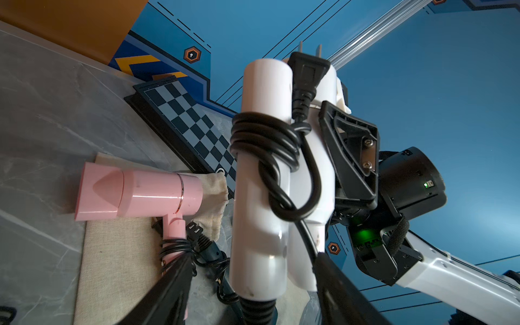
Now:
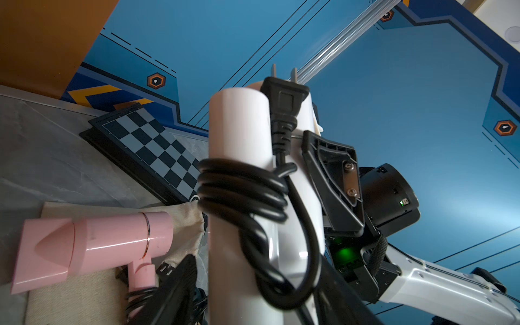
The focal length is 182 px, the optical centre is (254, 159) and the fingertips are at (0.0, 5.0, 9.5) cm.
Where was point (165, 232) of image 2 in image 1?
[195, 193]
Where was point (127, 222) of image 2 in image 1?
[165, 178]
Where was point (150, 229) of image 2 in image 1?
[184, 188]
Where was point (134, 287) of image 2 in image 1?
[168, 236]
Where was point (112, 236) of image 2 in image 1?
[153, 188]
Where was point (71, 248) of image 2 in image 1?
[121, 192]
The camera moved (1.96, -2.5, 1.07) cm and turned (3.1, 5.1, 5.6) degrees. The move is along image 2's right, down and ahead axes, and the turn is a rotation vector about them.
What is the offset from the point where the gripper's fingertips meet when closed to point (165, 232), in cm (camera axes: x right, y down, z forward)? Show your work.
Match in image 1: (195, 193)
Lens distortion: small, but non-square pixels can throw off triangulation
Depth by eye ≈ 28.4 cm
Right of the camera ≈ -13.9 cm
Down from the camera ≈ 10.6 cm
Offset = (right, down, depth) - fingertips = (-13.9, 10.6, 28.4) - (0.0, 5.0, 9.5) = (-13.9, 5.6, 18.9) cm
Between the fingers? no
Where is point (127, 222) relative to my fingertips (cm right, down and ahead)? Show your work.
Match in image 1: (165, 178)
Lens distortion: small, but non-square pixels can throw off triangulation
Depth by eye ≈ 25.2 cm
Right of the camera ≈ -17.6 cm
Down from the camera ≈ 8.1 cm
Offset = (right, down, depth) - fingertips = (-17.6, 8.1, 25.2) - (0.0, 5.0, 9.5) = (-17.6, 3.1, 15.7) cm
Between the fingers? no
